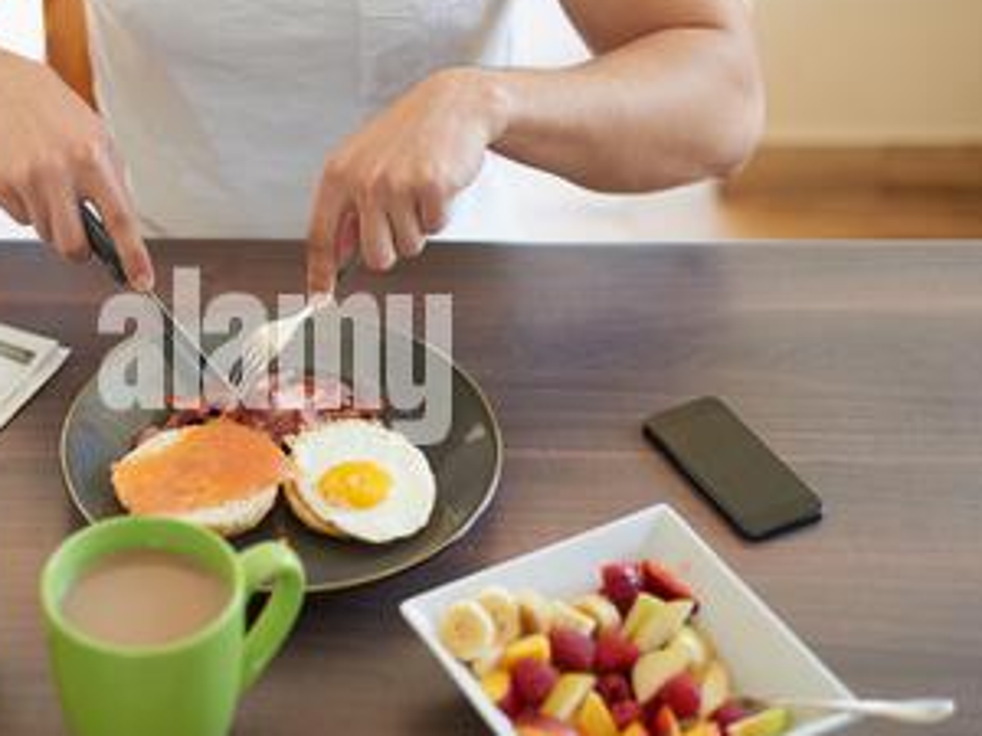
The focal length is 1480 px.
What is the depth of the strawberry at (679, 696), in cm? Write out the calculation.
Edge pixels: (665, 684), (698, 716)
True size across the view ≈ 2.3 cm
Size in pixels = √((698 - 665)² + (716 - 684)²) = 46 px
Distance from the camera = focal length × true size / size in pixels = 1480 × 2.3 / 46 = 74.0 cm
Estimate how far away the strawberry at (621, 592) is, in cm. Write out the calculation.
Edge pixels: (622, 562), (622, 616)
True size across the view ≈ 3.0 cm
Size in pixels = 616 - 562 = 54 px
Distance from the camera = focal length × true size / size in pixels = 1480 × 3.0 / 54 = 82.2 cm
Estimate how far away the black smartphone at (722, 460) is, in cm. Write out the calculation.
Edge pixels: (670, 406), (795, 531)
True size across the view ≈ 11.3 cm
Size in pixels = √((795 - 670)² + (531 - 406)²) = 177 px
Distance from the camera = focal length × true size / size in pixels = 1480 × 11.3 / 177 = 94.5 cm
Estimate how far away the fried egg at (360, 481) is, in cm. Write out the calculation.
Edge pixels: (284, 486), (436, 486)
True size across the view ≈ 9.5 cm
Size in pixels = 436 - 284 = 152 px
Distance from the camera = focal length × true size / size in pixels = 1480 × 9.5 / 152 = 92.5 cm
